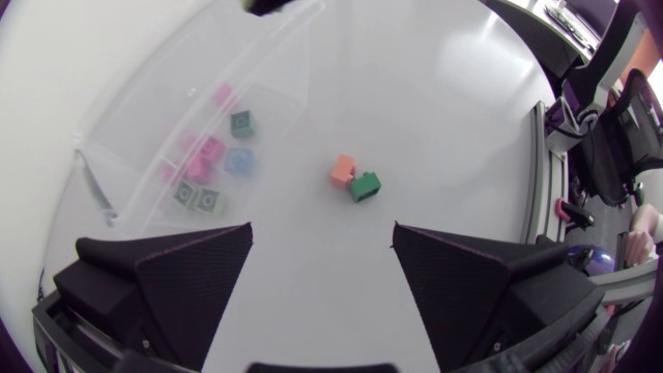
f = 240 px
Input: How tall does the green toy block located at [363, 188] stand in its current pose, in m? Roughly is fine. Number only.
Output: 0.03
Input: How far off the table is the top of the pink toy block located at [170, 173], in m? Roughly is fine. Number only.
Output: 0.17
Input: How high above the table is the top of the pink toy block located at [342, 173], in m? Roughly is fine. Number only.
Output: 0.03
